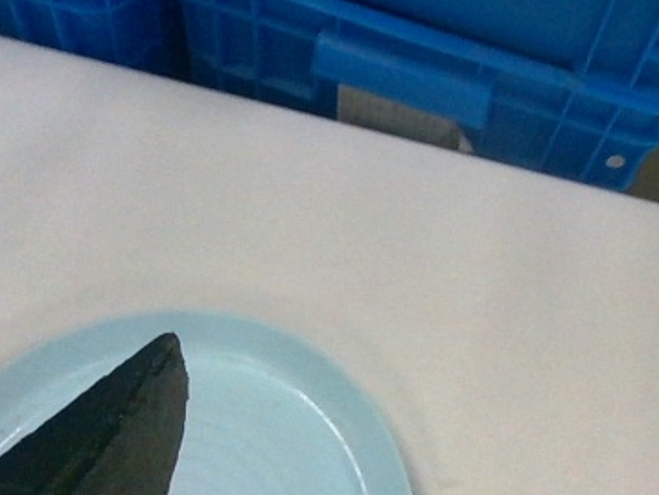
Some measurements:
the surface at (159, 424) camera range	9 cm.
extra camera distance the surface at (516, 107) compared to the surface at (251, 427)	10 cm.
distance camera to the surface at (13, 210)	37 cm.
